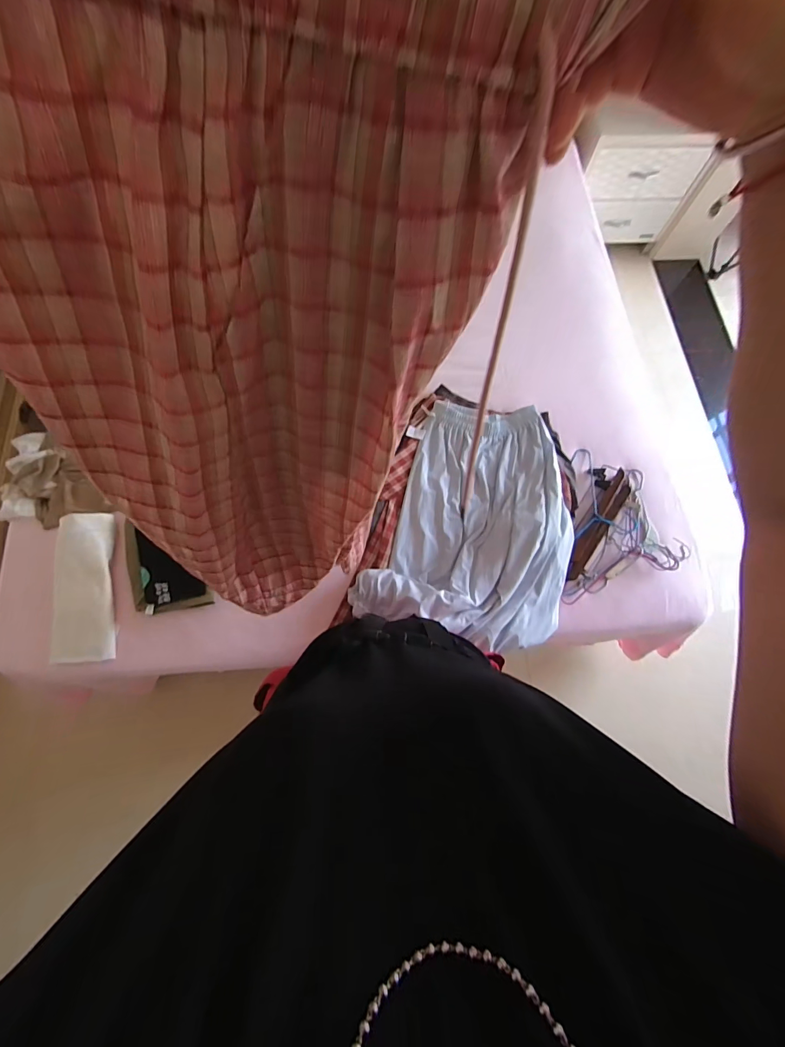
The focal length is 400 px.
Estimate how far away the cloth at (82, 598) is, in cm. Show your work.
Edge pixels: (82, 513), (82, 664)
Real span ≈ 34.9 cm
Span in pixels = 664 - 513 = 151 px
Depth = focal length · real span / span in pixels = 400 · 34.9 / 151 = 92.5 cm
